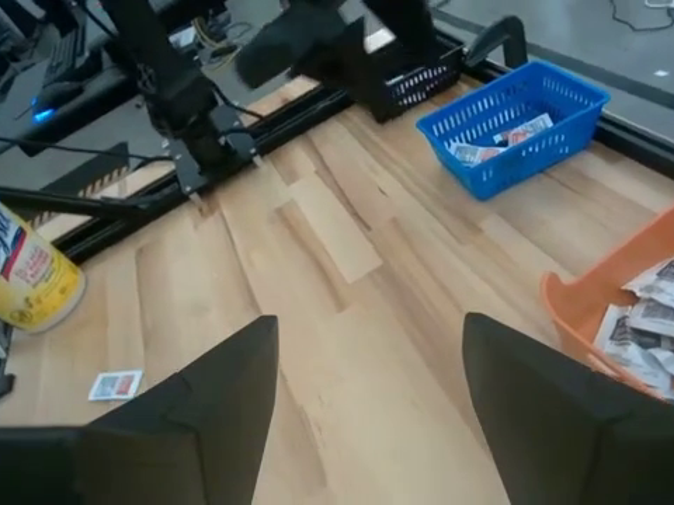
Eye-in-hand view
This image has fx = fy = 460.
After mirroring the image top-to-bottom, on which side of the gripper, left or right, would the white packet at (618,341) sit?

right

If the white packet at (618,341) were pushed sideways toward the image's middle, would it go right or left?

left

